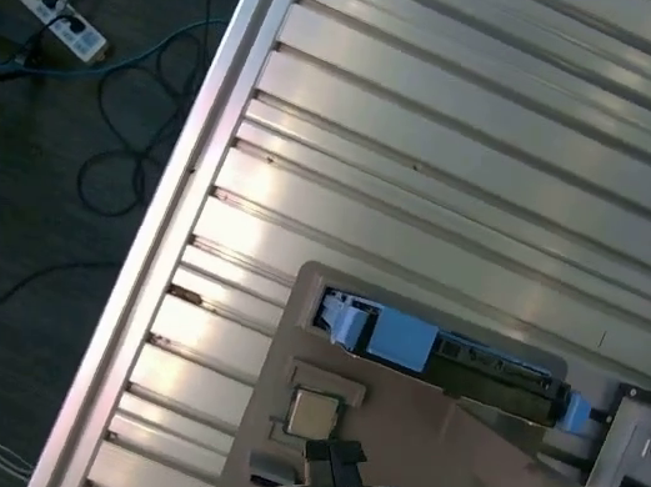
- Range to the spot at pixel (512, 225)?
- Approx. 38.7 centimetres.
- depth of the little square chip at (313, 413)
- Approx. 34.5 centimetres.
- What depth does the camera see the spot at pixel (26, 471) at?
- Approx. 111.9 centimetres.
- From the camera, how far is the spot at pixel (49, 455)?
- Approx. 34.6 centimetres.
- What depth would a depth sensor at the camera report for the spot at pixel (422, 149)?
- Approx. 38.5 centimetres.
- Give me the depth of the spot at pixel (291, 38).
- Approx. 38.2 centimetres.
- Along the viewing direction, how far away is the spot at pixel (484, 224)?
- Approx. 38.6 centimetres.
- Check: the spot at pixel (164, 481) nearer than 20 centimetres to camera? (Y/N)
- N.
